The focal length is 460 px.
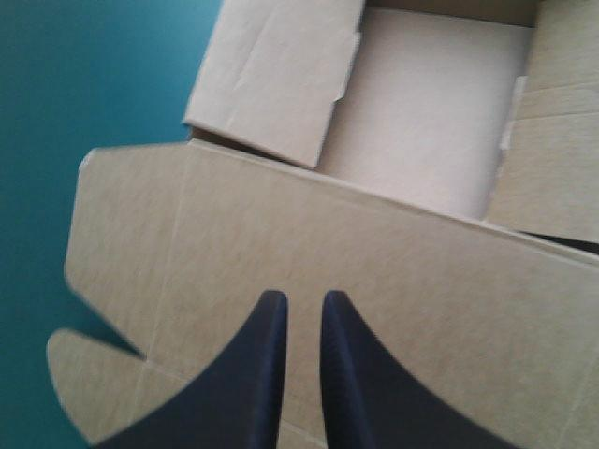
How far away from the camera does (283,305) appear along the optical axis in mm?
106

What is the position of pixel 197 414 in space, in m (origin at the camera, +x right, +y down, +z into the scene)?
(-0.014, 0.030, 0.067)

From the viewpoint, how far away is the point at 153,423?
0.06 meters

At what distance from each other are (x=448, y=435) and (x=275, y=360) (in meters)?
0.04

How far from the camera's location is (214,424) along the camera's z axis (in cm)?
6.4

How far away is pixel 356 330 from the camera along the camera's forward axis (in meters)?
0.10

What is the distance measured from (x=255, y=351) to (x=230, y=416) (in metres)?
0.02

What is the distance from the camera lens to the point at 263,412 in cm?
7.0

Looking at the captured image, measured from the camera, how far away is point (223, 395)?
7.3 centimetres

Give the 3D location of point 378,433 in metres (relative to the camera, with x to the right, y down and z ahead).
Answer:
(0.011, 0.031, 0.062)

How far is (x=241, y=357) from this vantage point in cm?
8.5

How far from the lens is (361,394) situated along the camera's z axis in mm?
74

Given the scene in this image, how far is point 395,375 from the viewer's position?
8.0 cm

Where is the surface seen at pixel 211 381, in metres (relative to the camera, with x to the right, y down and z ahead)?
(-0.014, 0.030, 0.077)

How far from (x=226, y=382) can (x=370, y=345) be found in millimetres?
29

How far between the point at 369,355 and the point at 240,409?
29mm
